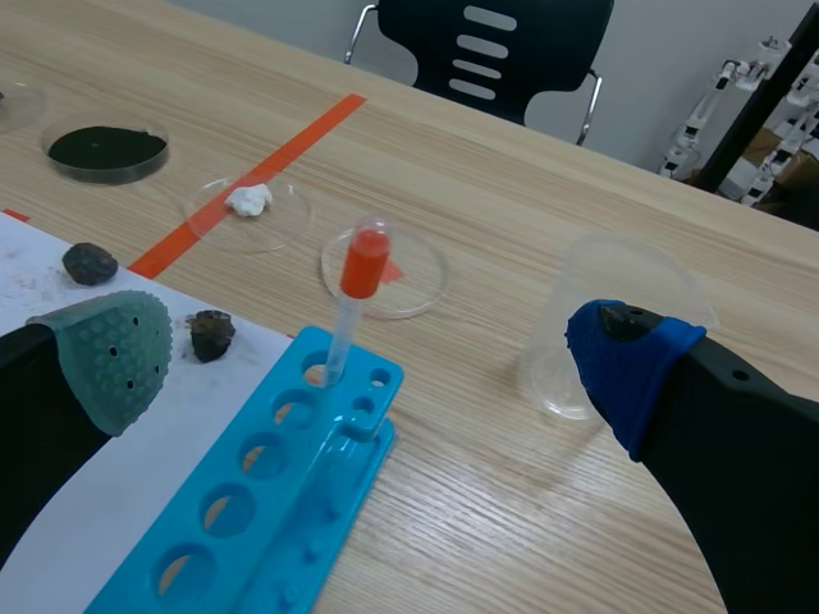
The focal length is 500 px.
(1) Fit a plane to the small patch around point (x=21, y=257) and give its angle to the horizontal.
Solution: about 0°
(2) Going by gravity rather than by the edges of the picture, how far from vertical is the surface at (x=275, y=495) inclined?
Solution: about 85°
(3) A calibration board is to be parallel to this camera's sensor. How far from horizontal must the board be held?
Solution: about 43°
